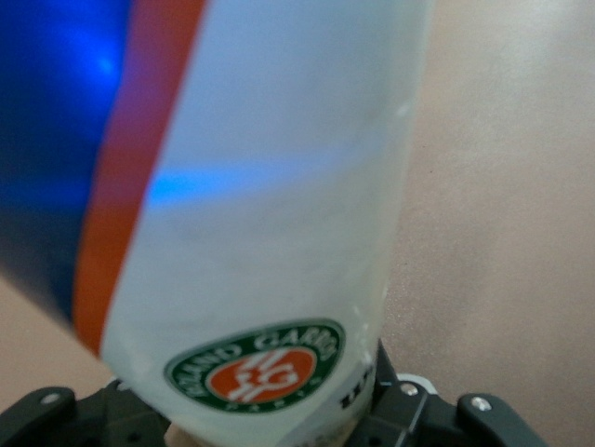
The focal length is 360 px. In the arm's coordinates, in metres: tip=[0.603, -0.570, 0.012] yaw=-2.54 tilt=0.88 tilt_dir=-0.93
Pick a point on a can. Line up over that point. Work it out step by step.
Can: at (271, 206)
Going straight down, the gripper lands at: (280, 374)
Gap right in the image ≈ 0.014 m (measured parallel to the ground, though from here the point appears left of the landing spot)
Gap up in the image ≈ -0.033 m (measured parallel to the ground, though from here the point appears above the landing spot)
Image right, in the arm's axes = (cos(yaw), sin(yaw)) = (cos(-2.54), sin(-2.54)) = (-0.824, -0.566)
Image up, in the arm's axes = (-sin(yaw), cos(yaw)) = (0.566, -0.824)
Move = gap right * image right + gap up * image up = 0.014 * (-0.824, -0.566) + (-0.033) * (0.566, -0.824) = (-0.030, 0.019) m
Goal = tip + move = (0.603, -0.570) + (-0.030, 0.019) = (0.573, -0.551) m
Distance to move = sqrt((-0.030)^2 + 0.019^2) = 0.036 m
Already lined up (within 0.02 m)? 0.036 >= 0.02, so no
